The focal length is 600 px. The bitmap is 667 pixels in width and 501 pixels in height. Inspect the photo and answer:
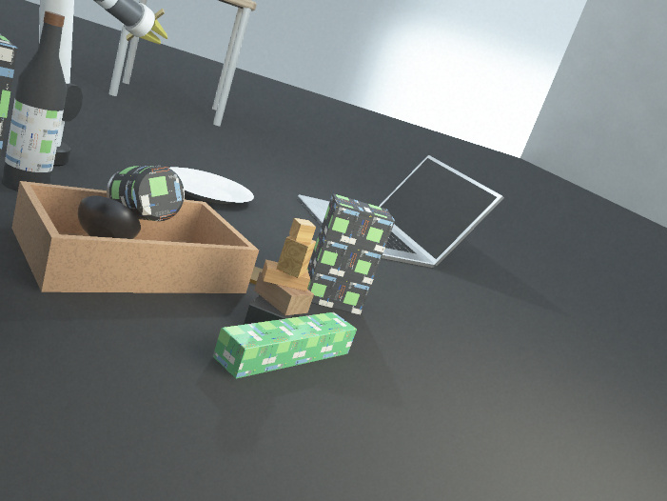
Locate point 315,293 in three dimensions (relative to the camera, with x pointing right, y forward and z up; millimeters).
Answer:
(-30, 988, -71)

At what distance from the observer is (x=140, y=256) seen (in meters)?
0.811

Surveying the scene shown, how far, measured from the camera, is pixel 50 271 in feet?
2.454

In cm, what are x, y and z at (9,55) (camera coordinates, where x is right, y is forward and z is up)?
(-27.0, 49.9, 16.2)

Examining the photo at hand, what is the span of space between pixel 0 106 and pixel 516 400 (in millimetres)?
763

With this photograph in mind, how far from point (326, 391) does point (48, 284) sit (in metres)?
0.375

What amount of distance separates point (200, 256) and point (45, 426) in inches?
14.33

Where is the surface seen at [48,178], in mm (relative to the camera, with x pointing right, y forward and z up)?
(-504, 1059, 127)

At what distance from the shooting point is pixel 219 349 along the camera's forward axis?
28.79 inches

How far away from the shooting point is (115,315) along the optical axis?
2.484ft

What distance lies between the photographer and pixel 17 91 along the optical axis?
3.250 feet

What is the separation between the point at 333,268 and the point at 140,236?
33.0 centimetres

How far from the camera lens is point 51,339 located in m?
0.666

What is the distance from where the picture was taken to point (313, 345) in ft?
2.604

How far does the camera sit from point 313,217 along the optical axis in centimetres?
148.8

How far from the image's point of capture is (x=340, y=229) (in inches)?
37.55

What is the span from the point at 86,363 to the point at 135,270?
19.4 cm
